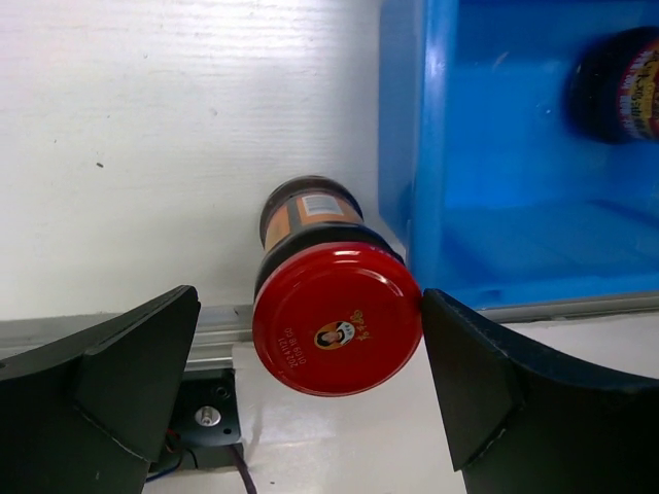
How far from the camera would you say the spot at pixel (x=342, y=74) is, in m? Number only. 0.242
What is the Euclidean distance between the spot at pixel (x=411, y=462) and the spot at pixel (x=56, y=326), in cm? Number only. 31.4
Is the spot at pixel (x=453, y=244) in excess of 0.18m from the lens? yes
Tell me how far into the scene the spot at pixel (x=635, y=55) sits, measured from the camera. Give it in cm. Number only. 21.3
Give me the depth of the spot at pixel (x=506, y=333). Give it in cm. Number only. 9.7
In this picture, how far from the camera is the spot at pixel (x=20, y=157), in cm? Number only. 23.8
